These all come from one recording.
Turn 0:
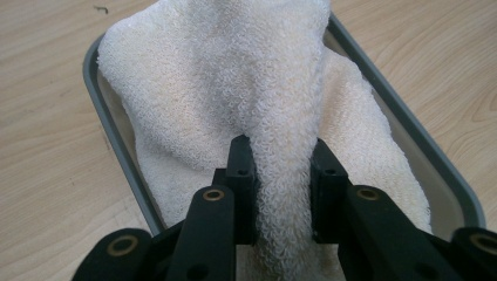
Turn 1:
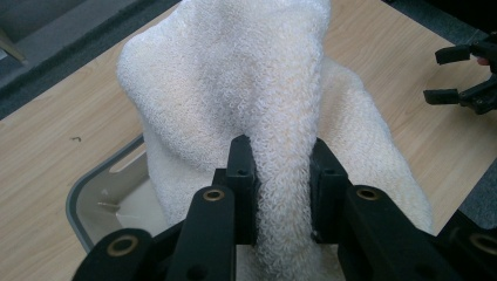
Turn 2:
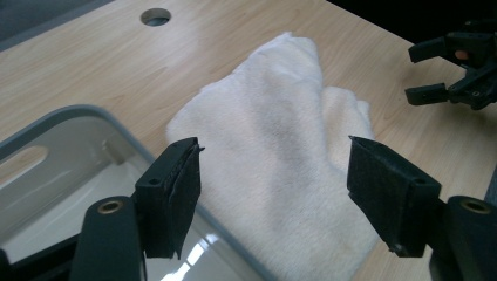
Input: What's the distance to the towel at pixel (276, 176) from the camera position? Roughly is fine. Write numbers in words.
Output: twenty-seven centimetres
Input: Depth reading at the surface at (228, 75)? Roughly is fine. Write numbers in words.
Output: thirty-six centimetres
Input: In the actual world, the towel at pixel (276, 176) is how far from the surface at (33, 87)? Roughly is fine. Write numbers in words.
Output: thirty-three centimetres
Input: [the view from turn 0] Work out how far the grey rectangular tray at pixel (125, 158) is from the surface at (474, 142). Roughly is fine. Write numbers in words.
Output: thirty-five centimetres
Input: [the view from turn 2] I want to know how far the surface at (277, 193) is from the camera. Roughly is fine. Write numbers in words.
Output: twenty-six centimetres
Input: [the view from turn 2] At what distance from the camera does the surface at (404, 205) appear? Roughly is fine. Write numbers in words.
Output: seven centimetres
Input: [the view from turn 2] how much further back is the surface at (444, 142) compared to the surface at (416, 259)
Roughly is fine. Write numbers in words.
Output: seven centimetres
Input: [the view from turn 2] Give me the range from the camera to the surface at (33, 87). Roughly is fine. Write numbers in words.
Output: thirty-three centimetres
